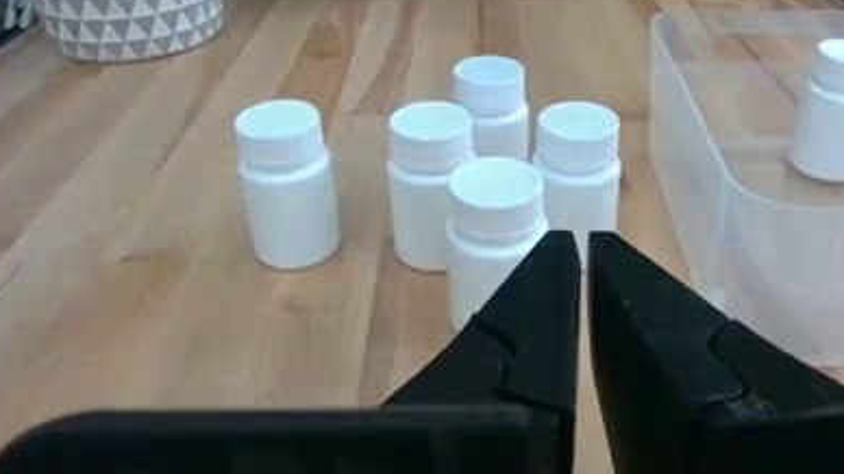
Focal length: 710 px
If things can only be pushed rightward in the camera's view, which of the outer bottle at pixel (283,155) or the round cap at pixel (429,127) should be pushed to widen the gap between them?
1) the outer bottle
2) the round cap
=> 2
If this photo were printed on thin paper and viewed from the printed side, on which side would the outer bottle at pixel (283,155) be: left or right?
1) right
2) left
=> 2
